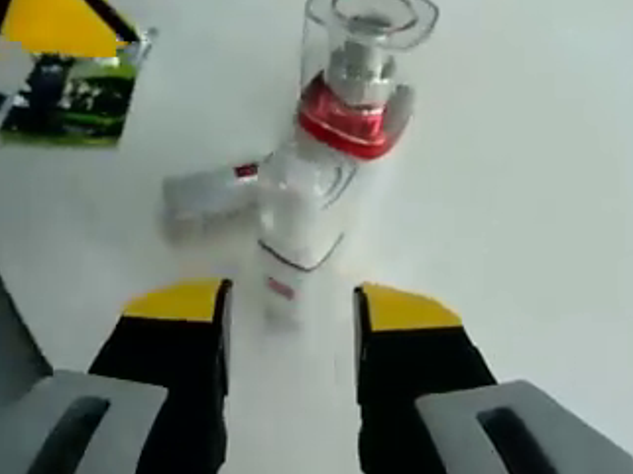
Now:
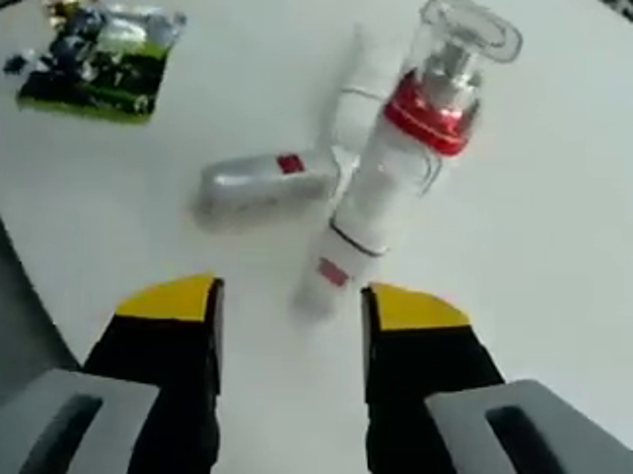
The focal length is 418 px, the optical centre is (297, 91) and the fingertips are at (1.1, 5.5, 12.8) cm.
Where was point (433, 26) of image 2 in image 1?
[325, 23]
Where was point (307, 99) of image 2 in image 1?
[276, 99]
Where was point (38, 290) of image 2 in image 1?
[26, 322]
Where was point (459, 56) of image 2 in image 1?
[360, 50]
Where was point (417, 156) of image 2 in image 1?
[328, 165]
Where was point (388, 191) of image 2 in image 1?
[299, 206]
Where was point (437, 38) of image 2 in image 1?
[335, 35]
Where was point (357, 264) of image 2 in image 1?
[294, 279]
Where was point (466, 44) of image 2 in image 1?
[367, 35]
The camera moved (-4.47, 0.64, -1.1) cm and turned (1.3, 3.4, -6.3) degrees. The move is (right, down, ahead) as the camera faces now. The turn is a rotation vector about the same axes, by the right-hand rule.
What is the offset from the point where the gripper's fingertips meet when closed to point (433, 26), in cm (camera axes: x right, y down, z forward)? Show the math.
Same point in image 1: (325, 23)
Lens distortion: small
Without the rotation = (325, 23) rotated by (-1.3, -3.4, 6.3) degrees = (307, 35)
Disparity in x = 307 - 433 = -126 px
Pixels from centre = 307 - 297 = 10 px
Depth = (focal length · move right - pixels from centre · move ahead) / disparity = (418 · (-4.47) - 10 · (-1.1)) / (-126) = (-1868.46 - (-11)) / (-126) = -1857.46 / (-126) = 14.7 cm
Right of the camera ≈ 5.0 cm
Down from the camera ≈ -2.4 cm
Offset = (right, down, depth) - fingertips = (5.0, -2.4, 14.7) - (1.1, 5.5, 12.8) = (3.9, -7.9, 1.9) cm
Between the fingers? no
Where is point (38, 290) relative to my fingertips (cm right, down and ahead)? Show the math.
Same point in image 1: (26, 322)
Lens distortion: too large to triangulate
Estimated depth ≈ 18.2 cm
Right of the camera ≈ -14.6 cm
Down from the camera ≈ 11.2 cm
Offset = (right, down, depth) - fingertips = (-14.6, 11.2, 18.2) - (1.1, 5.5, 12.8) = (-15.7, 5.7, 5.4) cm
Between the fingers? no
